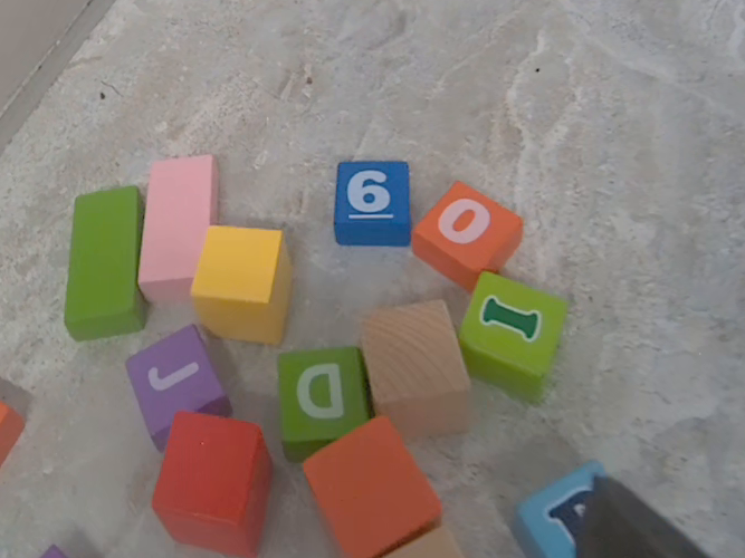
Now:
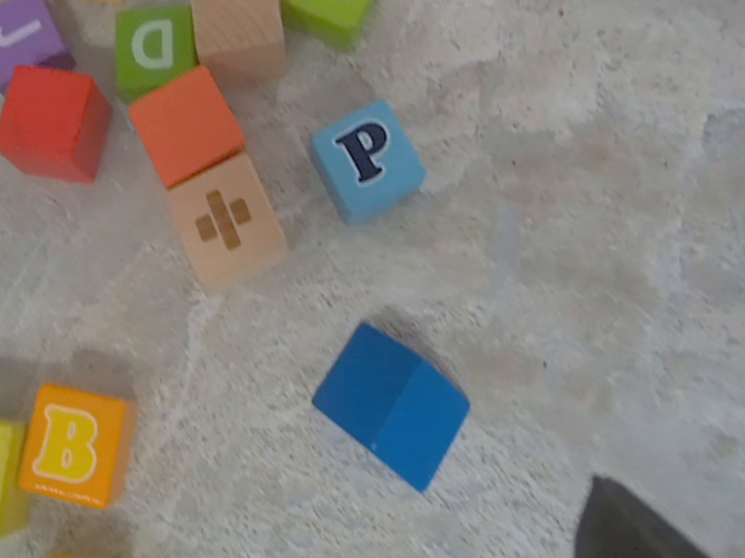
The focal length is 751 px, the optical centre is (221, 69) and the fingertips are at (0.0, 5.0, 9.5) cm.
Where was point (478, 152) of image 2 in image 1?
[724, 535]
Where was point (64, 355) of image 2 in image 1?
out of view
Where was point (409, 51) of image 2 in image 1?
[609, 404]
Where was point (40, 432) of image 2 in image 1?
out of view
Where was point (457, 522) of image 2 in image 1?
out of view
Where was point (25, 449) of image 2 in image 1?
out of view
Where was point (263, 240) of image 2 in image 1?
out of view
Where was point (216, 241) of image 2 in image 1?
out of view
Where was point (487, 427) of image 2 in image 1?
out of view
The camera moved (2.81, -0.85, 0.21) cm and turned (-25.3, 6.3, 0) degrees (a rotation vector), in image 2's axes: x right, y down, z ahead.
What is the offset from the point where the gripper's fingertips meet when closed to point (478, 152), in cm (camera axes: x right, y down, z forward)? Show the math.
Match in image 1: (724, 535)
Lens distortion: small, but non-square pixels can throw off triangulation
Depth ≈ 25.4 cm
Right of the camera ≈ 8.7 cm
Down from the camera ≈ 2.6 cm
Offset = (right, down, depth) - fingertips = (8.7, 2.6, 25.4) - (0.0, 5.0, 9.5) = (8.7, -2.4, 15.9) cm
Between the fingers? no
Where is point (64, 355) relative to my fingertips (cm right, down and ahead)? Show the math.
Match in image 1: out of view, so can't triangulate
Depth ≈ 24.9 cm
Right of the camera ≈ -5.2 cm
Down from the camera ≈ 8.9 cm
Offset = (right, down, depth) - fingertips = (-5.2, 8.9, 24.9) - (0.0, 5.0, 9.5) = (-5.2, 3.9, 15.4) cm
Between the fingers? no
